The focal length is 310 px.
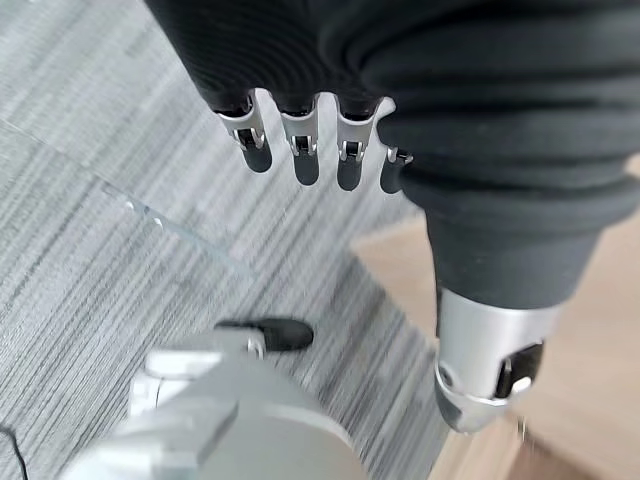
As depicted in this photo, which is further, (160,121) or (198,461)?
(160,121)

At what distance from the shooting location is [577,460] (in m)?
0.476

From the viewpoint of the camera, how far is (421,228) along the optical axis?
0.362 meters

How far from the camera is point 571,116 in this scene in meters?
0.043

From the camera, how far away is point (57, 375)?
0.536 meters

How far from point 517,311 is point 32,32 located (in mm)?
871

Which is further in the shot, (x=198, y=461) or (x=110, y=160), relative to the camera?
(x=110, y=160)

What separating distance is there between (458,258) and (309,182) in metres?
0.151

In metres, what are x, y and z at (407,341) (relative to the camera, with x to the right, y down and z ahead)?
(0.173, 0.180, 0.667)

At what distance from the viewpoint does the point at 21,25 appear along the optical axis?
0.557 meters

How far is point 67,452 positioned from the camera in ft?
1.739

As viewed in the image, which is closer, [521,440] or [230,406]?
[230,406]

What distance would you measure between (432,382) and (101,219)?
72.3 cm

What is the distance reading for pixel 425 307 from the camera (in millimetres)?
529

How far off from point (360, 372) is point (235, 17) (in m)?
0.651

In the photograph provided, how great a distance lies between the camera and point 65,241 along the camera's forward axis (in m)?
0.552

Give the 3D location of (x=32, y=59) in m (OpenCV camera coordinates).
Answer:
(-0.532, -0.358, 0.559)

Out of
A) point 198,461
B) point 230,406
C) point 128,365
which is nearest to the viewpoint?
point 198,461

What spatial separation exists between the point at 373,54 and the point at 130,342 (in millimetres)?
650

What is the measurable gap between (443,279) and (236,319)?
58.3 centimetres

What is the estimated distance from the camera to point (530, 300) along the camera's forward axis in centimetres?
6.1

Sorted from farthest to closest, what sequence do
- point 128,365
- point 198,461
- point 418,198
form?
point 128,365
point 198,461
point 418,198

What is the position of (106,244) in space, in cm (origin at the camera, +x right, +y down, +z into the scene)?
(-39.6, -2.3, 56.6)
